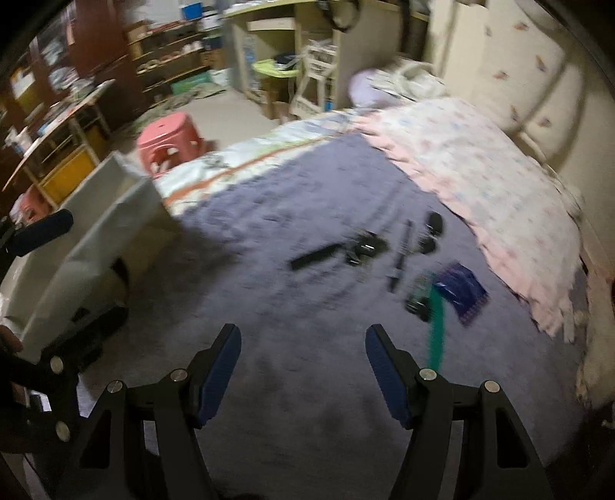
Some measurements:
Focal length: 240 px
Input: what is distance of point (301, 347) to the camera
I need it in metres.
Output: 0.285 metres
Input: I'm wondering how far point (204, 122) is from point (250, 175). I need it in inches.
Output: 47.1 inches
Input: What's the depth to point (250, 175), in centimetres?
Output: 41.8 centimetres
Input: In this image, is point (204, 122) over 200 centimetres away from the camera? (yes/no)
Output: No
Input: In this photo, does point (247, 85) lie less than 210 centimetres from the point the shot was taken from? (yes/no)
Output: Yes
